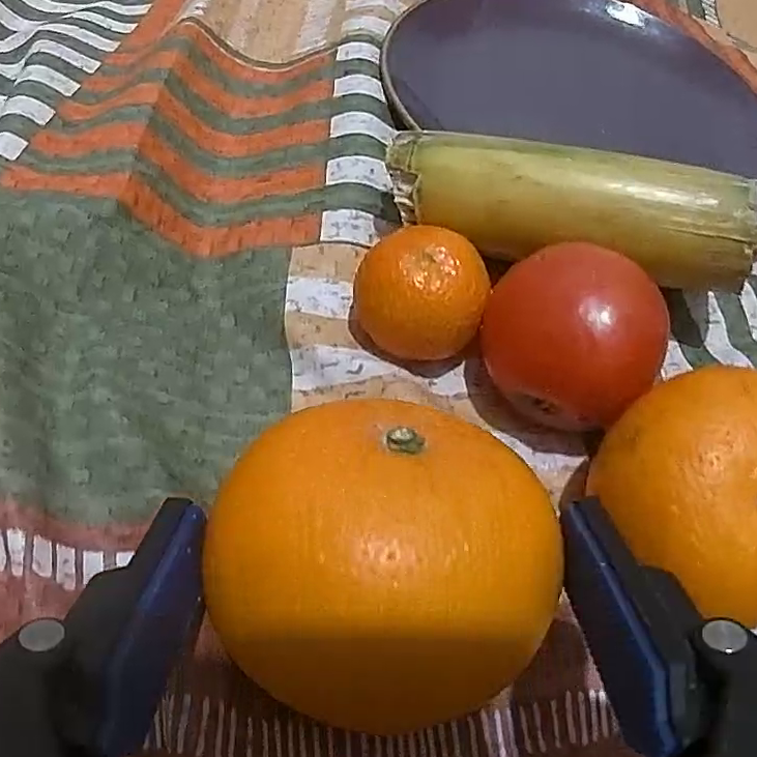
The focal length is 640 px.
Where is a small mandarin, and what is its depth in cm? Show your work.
Pixel: (421, 291)
Endpoints: (396, 360), (441, 227)
Size in the image = sqrt((441 - 396)^2 + (360 - 227)^2) = 140 px
Actual size: about 3.8 cm
Distance = focal length * actual size / size in the image = 640 * 3.8 / 140 = 17.4 cm
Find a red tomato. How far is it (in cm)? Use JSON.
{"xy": [574, 332], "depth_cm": 14.5}
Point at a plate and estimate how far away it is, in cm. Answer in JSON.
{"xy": [592, 82], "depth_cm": 27.3}
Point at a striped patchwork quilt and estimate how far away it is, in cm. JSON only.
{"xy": [75, 258], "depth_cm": 16.6}
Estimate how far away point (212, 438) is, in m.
0.15
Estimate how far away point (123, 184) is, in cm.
18.2
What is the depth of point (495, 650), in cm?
9.2
